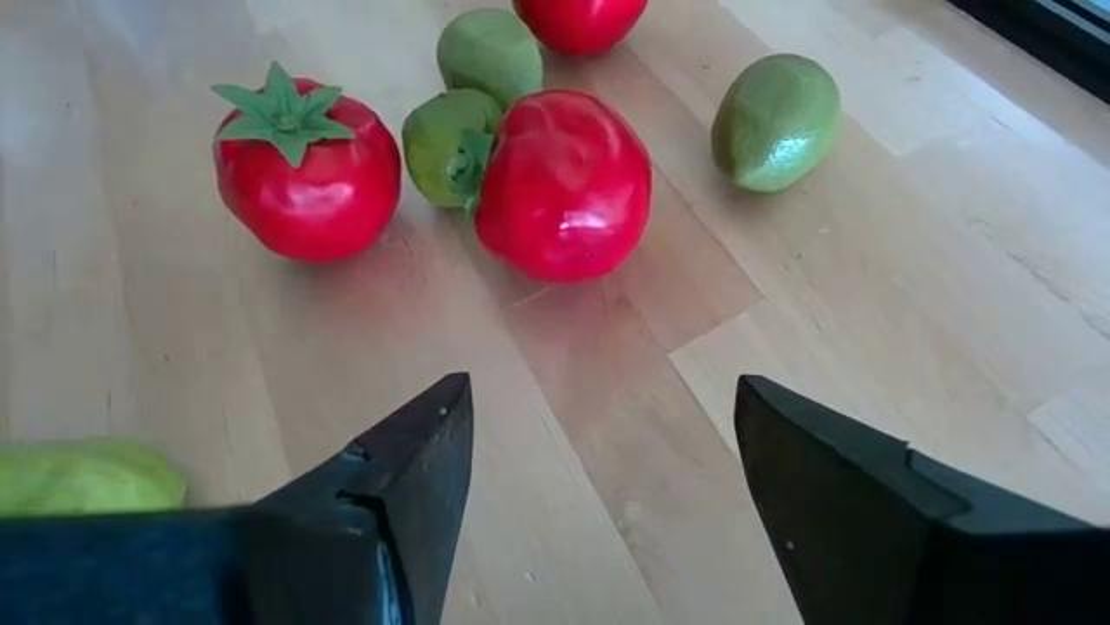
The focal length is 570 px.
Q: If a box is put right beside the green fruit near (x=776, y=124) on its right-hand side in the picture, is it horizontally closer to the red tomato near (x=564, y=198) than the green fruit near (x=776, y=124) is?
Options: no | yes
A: no
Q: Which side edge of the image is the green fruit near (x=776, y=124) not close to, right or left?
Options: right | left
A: left
